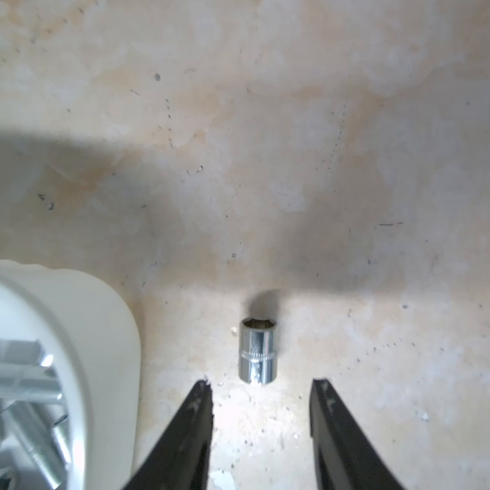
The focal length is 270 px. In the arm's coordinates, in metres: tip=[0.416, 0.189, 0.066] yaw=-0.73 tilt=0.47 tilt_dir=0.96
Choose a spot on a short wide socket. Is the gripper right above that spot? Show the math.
Short wide socket: pixel (256, 330)
Where the gripper would land: (258, 354)
Offset right in the image ≈ 0.000 m
Offset up in the image ≈ 0.011 m
Image right, in the arm's axes = (cos(yaw), sin(yaw)) = (cos(-0.73), sin(-0.73)) = (0.745, -0.667)
Image up, in the arm's axes = (-sin(yaw), cos(yaw)) = (0.667, 0.745)
Move = offset right * image right + offset up * image up = 0.000 * (0.745, -0.667) + 0.011 * (0.667, 0.745) = (0.007, 0.008) m
New position = tip + move = (0.416, 0.189) + (0.007, 0.008) = (0.423, 0.197) m
Distance to move = sqrt(0.007^2 + 0.008^2) = 0.011 m
Lined up (within 0.02 m)? 0.011 < 0.02, so yes
